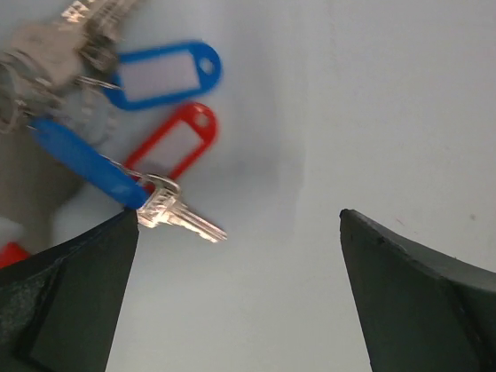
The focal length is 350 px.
### Placing cropped thumbnails of the grey strap at (3, 175) and the small silver key at (180, 217) side by side in their original left-to-right order, which would be at the left end, the small silver key at (180, 217) or the grey strap at (3, 175)?
the grey strap

### If the grey strap at (3, 175) drifted to the left in the image, would it gain clearance from the blue tag at (162, 75)?
yes

### If you counted objects on each side of the photo's vertical midline, which side's count, right or left, would leave out the blue tag at (162, 75)?
right

